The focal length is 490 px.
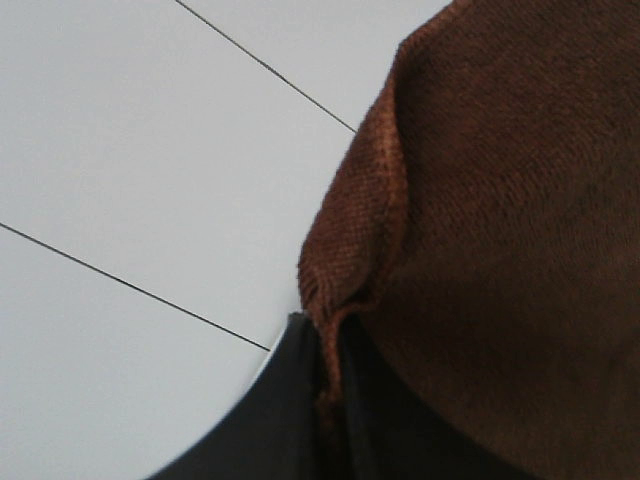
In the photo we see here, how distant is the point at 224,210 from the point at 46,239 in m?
0.244

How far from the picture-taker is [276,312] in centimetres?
84.7

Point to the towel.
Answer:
[501, 229]

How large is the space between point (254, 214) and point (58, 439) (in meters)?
0.442

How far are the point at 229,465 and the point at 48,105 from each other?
69.0 cm

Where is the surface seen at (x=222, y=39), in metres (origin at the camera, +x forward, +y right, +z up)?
(0.708, -0.137, 0.255)

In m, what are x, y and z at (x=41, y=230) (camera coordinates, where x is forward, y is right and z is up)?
(0.670, -0.372, -0.017)

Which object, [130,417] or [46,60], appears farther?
[130,417]

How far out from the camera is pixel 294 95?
769 mm

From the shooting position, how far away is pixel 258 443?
0.068 m

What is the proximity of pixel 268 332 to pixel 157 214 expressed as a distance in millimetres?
280

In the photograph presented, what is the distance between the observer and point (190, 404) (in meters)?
0.817

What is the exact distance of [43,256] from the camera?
68.2cm

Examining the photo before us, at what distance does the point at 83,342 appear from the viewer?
72.7cm

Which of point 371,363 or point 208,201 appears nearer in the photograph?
point 371,363

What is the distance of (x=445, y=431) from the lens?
0.070 metres

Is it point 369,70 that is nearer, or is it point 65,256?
point 65,256

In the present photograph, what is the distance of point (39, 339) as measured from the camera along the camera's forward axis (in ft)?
2.301
